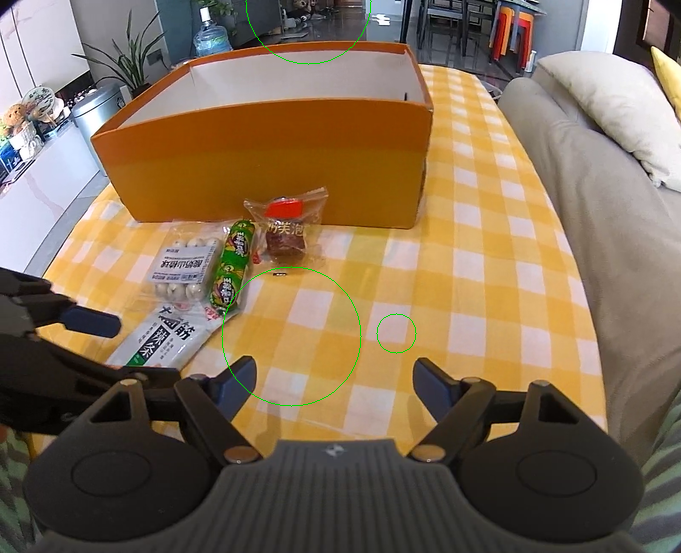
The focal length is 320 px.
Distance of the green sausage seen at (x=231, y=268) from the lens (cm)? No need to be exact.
22
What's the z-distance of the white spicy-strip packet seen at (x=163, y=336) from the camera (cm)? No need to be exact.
21
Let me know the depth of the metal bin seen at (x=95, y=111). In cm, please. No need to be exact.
88
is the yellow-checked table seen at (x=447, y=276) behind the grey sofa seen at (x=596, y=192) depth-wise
no
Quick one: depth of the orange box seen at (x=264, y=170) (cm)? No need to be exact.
23
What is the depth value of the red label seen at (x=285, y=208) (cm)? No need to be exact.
23
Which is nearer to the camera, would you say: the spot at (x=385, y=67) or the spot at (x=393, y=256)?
spot at (x=393, y=256)
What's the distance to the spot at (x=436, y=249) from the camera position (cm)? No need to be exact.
25
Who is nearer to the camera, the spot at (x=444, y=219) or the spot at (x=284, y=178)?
spot at (x=284, y=178)
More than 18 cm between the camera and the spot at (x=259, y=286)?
yes
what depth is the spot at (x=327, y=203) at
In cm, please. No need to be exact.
25
